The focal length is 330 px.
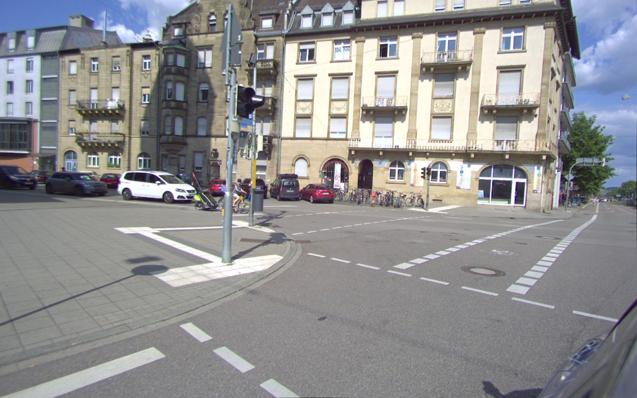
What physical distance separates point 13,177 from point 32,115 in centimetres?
2737

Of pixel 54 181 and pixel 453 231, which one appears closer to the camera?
pixel 453 231

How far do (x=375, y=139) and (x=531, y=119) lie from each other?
12.5m

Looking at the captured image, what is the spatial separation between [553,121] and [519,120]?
4707mm

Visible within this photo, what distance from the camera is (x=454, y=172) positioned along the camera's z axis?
28335 mm

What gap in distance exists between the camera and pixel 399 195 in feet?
79.1

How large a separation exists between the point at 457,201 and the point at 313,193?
12.7m

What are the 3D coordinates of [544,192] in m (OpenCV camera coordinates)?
(20.11, -0.21, 28.79)

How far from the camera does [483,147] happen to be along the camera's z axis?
27406 millimetres

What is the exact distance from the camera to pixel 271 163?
109ft

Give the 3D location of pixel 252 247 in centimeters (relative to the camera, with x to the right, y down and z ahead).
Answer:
(-142, 118, 764)

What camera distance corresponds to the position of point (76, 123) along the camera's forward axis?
134ft

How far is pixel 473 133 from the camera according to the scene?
27.8 meters

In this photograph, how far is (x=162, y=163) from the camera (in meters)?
37.4

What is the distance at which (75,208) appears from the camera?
12.2 metres

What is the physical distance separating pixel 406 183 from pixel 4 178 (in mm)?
30336

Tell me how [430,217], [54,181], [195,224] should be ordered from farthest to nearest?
[54,181], [430,217], [195,224]

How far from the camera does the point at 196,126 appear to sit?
117 feet

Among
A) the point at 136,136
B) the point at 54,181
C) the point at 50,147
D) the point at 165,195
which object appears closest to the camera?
the point at 165,195

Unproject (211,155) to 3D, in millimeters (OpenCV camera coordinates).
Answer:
(-11036, -4103, 35463)

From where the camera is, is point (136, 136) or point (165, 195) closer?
point (165, 195)

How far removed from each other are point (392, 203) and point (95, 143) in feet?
113

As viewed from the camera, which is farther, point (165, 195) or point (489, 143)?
point (489, 143)
